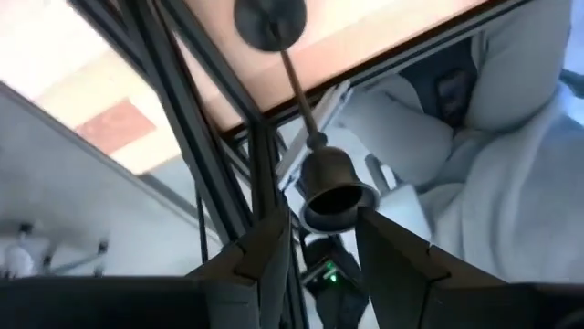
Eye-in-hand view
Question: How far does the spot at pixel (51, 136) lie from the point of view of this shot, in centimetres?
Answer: 128.4 cm

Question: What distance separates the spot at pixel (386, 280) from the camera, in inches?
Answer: 3.1 in

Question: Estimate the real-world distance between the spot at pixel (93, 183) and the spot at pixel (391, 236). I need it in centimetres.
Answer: 179.6 cm

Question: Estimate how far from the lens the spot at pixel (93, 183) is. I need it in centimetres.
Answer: 152.0 cm

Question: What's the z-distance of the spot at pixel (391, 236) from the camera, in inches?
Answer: 3.1 in

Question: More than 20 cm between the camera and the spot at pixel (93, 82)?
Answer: Yes

